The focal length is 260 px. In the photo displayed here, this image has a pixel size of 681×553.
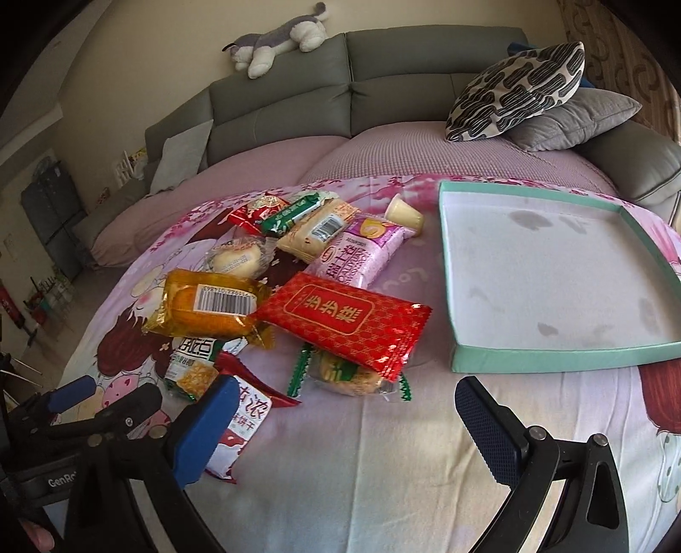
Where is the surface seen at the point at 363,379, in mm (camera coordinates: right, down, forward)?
(10, 46, 148)

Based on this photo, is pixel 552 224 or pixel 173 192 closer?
pixel 552 224

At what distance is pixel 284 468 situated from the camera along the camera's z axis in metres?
0.13

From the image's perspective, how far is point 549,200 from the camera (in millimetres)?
238

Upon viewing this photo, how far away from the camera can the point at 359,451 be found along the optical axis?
134 mm

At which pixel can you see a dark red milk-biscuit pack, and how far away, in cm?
[247,420], 14.0 cm

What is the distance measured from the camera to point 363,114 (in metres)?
0.81

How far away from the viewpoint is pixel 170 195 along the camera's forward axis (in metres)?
0.81

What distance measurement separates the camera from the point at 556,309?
158mm

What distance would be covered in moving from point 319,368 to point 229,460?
0.282 feet

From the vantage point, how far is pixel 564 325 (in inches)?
5.82

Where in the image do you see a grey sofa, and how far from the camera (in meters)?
(382, 106), 0.764 meters

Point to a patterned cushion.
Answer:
[515, 89]

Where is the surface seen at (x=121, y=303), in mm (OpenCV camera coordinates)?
(-349, 4, 298)

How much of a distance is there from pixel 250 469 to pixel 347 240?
192 mm

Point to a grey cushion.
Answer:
(570,119)

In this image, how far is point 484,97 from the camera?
37.0 centimetres

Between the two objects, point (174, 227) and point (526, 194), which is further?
point (174, 227)

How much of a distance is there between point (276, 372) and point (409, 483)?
0.12m

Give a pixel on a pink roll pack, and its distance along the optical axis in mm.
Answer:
[362, 250], 211 mm

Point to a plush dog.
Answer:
(276,38)

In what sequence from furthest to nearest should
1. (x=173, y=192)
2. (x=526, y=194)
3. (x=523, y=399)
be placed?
(x=173, y=192) → (x=526, y=194) → (x=523, y=399)

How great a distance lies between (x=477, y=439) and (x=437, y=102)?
99.8cm
